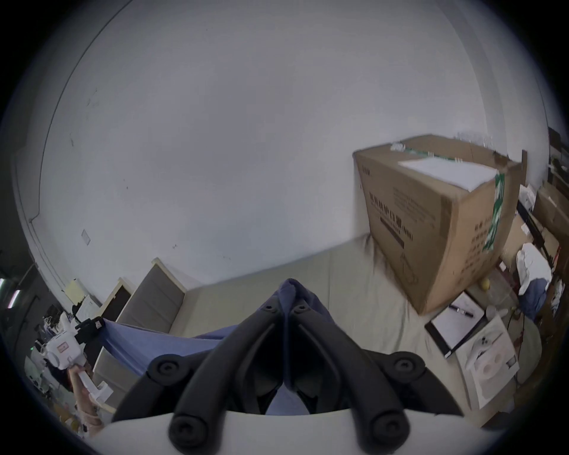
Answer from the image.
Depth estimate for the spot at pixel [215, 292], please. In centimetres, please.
Close to 108.1 cm.

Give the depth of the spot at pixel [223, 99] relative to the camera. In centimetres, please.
Roughly 61.0 cm from the viewpoint.

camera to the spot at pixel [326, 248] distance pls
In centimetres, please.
Approximately 103.5 cm.

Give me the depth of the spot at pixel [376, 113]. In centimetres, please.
Depth: 63.7 cm.

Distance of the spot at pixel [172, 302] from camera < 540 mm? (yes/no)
no

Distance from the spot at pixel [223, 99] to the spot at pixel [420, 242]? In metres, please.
Close to 0.980 m.

